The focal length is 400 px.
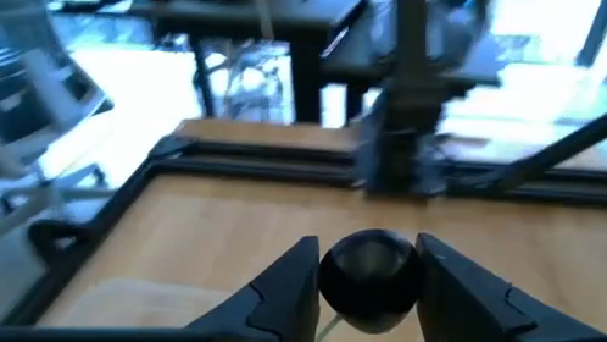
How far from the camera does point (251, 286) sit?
7.6 cm

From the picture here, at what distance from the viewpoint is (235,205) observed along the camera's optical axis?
21.47 inches

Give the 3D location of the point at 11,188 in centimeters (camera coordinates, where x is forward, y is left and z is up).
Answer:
(181.8, 127.9, -8.0)

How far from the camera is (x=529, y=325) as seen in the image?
0.058m

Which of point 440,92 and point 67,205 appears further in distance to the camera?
point 67,205

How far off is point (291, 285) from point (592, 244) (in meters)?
0.529

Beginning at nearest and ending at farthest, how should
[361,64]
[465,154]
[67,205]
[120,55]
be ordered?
[465,154]
[361,64]
[67,205]
[120,55]

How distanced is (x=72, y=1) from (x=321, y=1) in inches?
52.29

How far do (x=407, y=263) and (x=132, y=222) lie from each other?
1.623 ft

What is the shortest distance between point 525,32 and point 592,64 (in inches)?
22.63

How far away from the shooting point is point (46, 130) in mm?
1382

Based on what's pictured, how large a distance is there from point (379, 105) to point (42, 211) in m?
1.707

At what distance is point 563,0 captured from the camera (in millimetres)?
2860

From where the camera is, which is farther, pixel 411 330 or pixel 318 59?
pixel 318 59

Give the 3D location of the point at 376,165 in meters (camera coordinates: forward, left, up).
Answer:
(0.560, -0.104, 0.008)

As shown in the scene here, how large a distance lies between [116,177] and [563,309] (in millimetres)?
1977

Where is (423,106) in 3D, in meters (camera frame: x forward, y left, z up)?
(0.484, -0.149, 0.079)

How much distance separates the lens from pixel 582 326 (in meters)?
0.058

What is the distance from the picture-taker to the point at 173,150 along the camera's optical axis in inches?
24.74

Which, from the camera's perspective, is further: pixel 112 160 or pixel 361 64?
pixel 112 160

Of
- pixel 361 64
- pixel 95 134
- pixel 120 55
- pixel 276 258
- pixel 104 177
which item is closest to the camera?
pixel 276 258

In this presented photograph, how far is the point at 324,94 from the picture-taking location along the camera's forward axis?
0.839 metres

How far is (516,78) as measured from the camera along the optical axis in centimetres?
293.2
